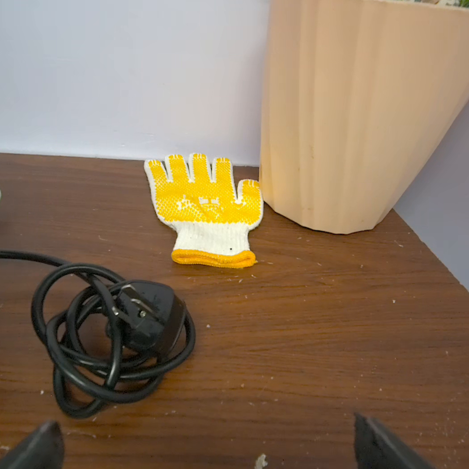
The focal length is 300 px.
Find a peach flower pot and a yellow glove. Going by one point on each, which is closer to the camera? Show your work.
Peach flower pot: pixel (360, 112), depth: about 23.1 cm
Yellow glove: pixel (206, 206), depth: about 33.1 cm
Compare the depths: 23.1 < 33.1
Closer: peach flower pot
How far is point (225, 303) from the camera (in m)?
0.251
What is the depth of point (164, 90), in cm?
40.4
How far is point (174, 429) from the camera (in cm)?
17.6
